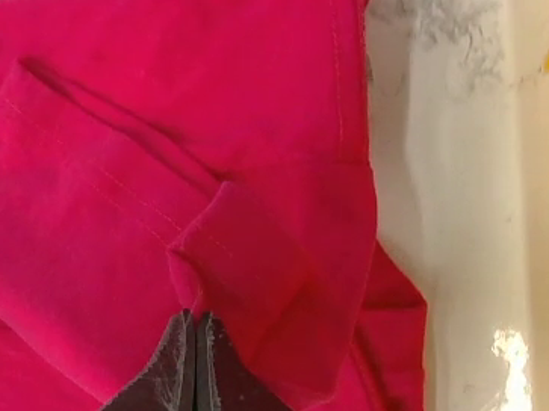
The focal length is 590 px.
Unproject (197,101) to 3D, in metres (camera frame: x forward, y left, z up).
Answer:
(0.229, 0.030, 0.040)

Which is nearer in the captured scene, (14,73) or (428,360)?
(428,360)

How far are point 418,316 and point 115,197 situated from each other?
0.119 meters

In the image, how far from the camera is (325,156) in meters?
0.208

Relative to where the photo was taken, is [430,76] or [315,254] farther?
[430,76]

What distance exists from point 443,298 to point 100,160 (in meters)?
0.138

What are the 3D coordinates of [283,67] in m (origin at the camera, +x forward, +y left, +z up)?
(0.218, -0.003, 0.049)

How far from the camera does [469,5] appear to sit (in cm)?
21.1

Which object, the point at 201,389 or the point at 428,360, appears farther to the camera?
the point at 428,360

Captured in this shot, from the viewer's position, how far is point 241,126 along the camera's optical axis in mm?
223

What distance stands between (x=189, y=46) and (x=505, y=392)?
16.6 cm

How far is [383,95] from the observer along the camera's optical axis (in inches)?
8.49

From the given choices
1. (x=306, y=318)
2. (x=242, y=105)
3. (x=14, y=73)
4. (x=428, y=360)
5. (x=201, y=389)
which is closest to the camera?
(x=201, y=389)

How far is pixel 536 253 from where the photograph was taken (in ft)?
0.648

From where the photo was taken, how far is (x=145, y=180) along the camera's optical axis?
22.5 centimetres

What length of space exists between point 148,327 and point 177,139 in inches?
2.91

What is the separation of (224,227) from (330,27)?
3.20 inches

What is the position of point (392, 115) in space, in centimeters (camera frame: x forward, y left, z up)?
(21.4, -4.0, 3.1)

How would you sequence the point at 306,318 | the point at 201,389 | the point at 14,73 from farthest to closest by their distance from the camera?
1. the point at 14,73
2. the point at 306,318
3. the point at 201,389

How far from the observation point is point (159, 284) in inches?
8.21

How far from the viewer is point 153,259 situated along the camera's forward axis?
21.2 centimetres

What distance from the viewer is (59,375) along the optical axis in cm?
24.0

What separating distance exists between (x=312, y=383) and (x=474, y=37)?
12.6 centimetres
